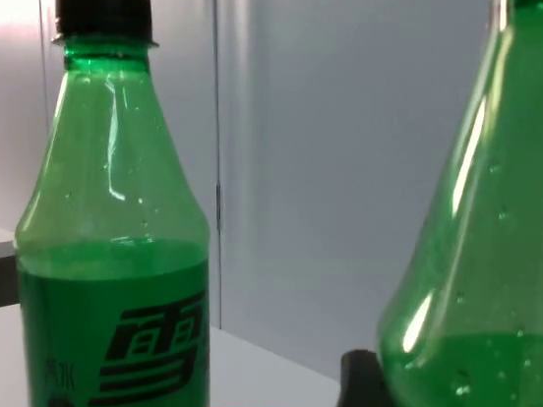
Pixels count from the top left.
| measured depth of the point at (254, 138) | 20 inches |
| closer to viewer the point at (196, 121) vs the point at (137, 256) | the point at (137, 256) |
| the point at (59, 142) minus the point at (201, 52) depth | -15 inches |
